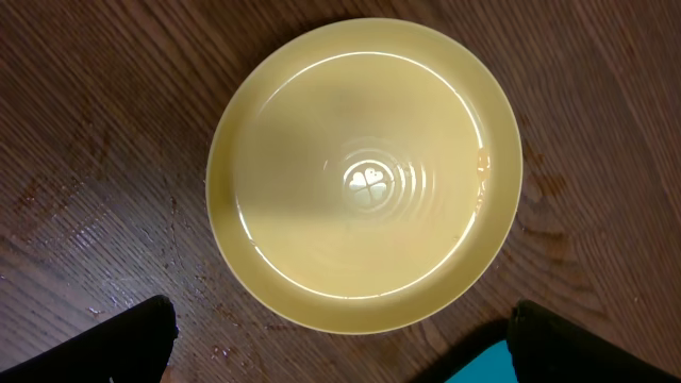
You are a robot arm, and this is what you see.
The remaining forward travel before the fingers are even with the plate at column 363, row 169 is 13.4 centimetres.
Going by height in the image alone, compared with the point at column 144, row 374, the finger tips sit higher.
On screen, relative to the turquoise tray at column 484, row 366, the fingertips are higher.
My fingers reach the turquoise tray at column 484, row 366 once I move 11.6 centimetres to the right, 17.7 centimetres down and 11.7 centimetres forward.
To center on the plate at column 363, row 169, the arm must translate right.
